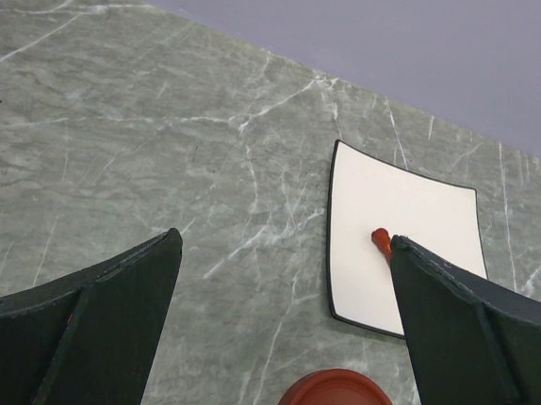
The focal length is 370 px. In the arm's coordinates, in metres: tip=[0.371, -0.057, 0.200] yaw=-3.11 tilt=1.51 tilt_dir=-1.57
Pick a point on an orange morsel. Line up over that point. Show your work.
Orange morsel: pixel (380, 236)
Going straight down, the gripper lands at: (194, 346)
Offset right in the image: about 0.172 m
Offset up in the image: about 0.126 m
Image right, in the arm's axes = (cos(yaw), sin(yaw)) = (cos(-3.11), sin(-3.11)) = (-1.000, -0.032)
Image up, in the arm's axes = (-sin(yaw), cos(yaw)) = (0.032, -1.000)
Move = offset right * image right + offset up * image up = 0.172 * (-1.000, -0.032) + 0.126 * (0.032, -1.000) = (-0.168, -0.132) m
Goal = tip + move = (0.371, -0.057) + (-0.168, -0.132) = (0.203, -0.189) m
Distance to move = sqrt((-0.168)^2 + (-0.132)^2) = 0.214 m
Lined up already (within 0.02 m)? 0.214 >= 0.02, so no
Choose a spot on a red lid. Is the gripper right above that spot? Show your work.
Red lid: pixel (330, 395)
Going straight down, the gripper lands at: (194, 346)
Offset right in the image: about 0.111 m
Offset up in the image: about -0.030 m
Image right, in the arm's axes = (cos(yaw), sin(yaw)) = (cos(-3.11), sin(-3.11)) = (-1.000, -0.032)
Image up, in the arm's axes = (-sin(yaw), cos(yaw)) = (0.032, -1.000)
Move = offset right * image right + offset up * image up = 0.111 * (-1.000, -0.032) + (-0.030) * (0.032, -1.000) = (-0.112, 0.026) m
Goal = tip + move = (0.371, -0.057) + (-0.112, 0.026) = (0.259, -0.031) m
Distance to move = sqrt((-0.112)^2 + 0.026^2) = 0.115 m
Lined up (within 0.02 m)? 0.115 >= 0.02, so no
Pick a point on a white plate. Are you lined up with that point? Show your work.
White plate: pixel (373, 194)
Going straight down, the gripper lands at: (194, 346)
Offset right in the image: about 0.173 m
Offset up in the image: about 0.186 m
Image right, in the arm's axes = (cos(yaw), sin(yaw)) = (cos(-3.11), sin(-3.11)) = (-1.000, -0.032)
Image up, in the arm's axes = (-sin(yaw), cos(yaw)) = (0.032, -1.000)
Move = offset right * image right + offset up * image up = 0.173 * (-1.000, -0.032) + 0.186 * (0.032, -1.000) = (-0.167, -0.192) m
Goal = tip + move = (0.371, -0.057) + (-0.167, -0.192) = (0.204, -0.249) m
Distance to move = sqrt((-0.167)^2 + (-0.192)^2) = 0.254 m
Lined up (within 0.02 m)? 0.254 >= 0.02, so no
